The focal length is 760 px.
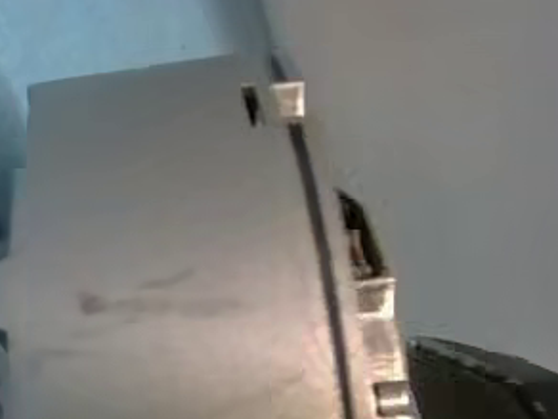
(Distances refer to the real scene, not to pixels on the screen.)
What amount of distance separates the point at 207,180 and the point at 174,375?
0.91 inches

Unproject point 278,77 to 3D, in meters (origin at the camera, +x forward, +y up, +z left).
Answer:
(0.098, 0.016, 0.000)

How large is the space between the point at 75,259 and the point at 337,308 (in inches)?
1.00

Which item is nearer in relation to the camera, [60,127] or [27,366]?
[27,366]

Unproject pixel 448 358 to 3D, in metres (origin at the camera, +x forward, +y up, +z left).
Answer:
(0.098, -0.019, -0.021)

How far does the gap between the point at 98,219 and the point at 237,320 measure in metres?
0.018

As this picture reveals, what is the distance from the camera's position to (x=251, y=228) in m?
0.076

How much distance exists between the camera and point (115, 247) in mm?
73

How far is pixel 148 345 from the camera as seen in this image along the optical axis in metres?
0.066

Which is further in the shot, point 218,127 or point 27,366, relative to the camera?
point 218,127

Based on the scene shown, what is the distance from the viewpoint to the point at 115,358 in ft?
0.214

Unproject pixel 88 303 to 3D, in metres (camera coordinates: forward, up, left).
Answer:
(0.068, -0.009, 0.018)

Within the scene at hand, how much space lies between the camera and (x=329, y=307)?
0.072 metres

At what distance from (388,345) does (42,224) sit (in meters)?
0.036

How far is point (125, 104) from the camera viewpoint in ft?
0.296

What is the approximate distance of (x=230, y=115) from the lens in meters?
0.088

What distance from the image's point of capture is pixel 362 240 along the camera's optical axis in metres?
0.084

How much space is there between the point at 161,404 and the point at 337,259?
2.2cm

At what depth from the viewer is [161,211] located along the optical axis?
7.7 cm
